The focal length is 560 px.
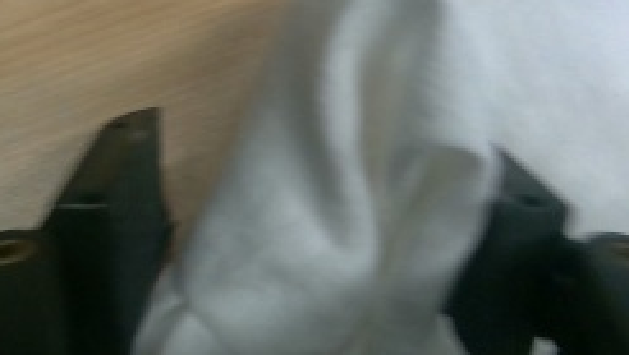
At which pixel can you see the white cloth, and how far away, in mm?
(343, 215), 94 mm

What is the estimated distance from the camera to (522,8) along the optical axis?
13.9 centimetres

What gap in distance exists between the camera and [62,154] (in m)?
0.10

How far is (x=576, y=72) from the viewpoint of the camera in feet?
0.45

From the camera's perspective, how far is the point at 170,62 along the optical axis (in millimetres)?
117

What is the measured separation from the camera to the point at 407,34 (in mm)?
111

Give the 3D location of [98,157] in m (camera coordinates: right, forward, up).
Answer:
(-0.032, 0.079, 0.003)

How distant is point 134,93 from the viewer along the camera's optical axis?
4.42 inches

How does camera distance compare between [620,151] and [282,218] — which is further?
[620,151]

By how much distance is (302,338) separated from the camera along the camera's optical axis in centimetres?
8.9

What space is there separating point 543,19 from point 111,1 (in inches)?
4.02

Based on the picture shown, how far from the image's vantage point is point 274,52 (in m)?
0.11

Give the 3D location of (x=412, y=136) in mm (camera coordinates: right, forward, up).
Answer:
(16, 97, 7)

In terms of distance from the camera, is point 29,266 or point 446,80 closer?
point 29,266

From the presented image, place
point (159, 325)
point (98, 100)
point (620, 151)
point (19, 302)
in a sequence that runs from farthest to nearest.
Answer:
1. point (620, 151)
2. point (98, 100)
3. point (159, 325)
4. point (19, 302)

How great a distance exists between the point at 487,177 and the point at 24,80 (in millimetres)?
90

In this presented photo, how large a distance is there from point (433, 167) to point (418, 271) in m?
0.02
